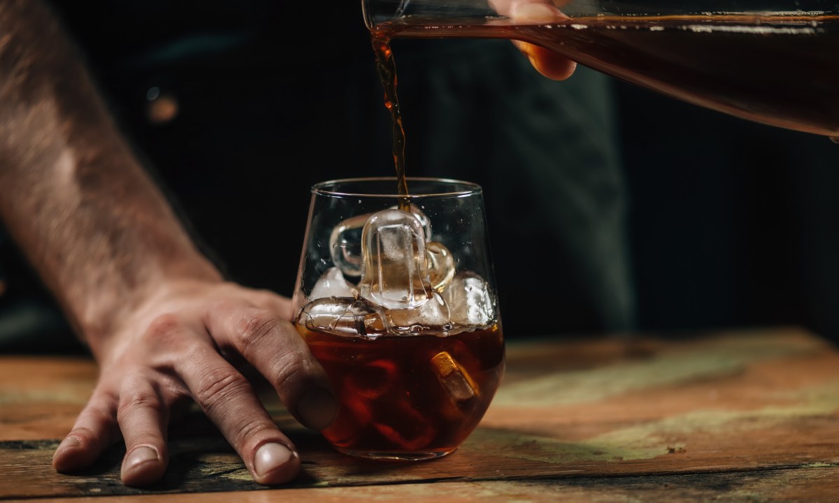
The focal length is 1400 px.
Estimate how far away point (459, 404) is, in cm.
55.2
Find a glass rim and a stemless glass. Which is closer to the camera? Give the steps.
Glass rim: pixel (368, 179), depth ≈ 60.5 cm
Stemless glass: pixel (401, 314), depth ≈ 54.6 cm
Comparison: 54.6 < 60.5
Closer to the camera: stemless glass
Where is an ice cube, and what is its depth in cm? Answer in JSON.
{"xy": [394, 260], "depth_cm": 54.7}
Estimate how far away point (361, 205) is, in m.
0.560
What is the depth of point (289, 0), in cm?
77.1
